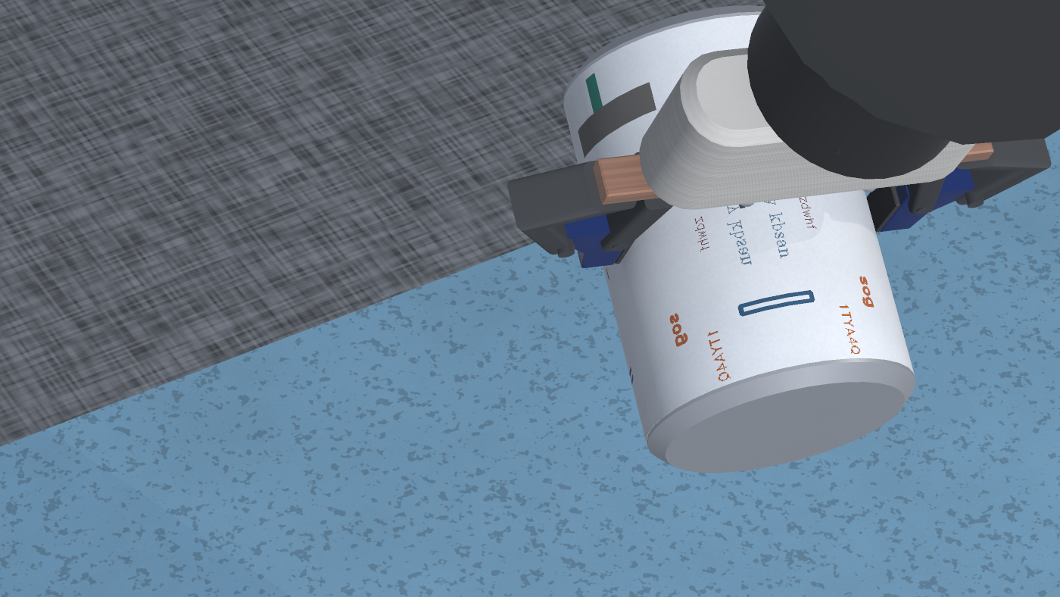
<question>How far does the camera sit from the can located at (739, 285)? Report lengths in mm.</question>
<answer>About 1001 mm.</answer>
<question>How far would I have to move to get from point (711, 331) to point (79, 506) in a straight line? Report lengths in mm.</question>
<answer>About 243 mm.</answer>
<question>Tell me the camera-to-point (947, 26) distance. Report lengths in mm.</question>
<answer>About 822 mm.</answer>
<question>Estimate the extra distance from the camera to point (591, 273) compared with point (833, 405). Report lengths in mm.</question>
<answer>About 218 mm.</answer>
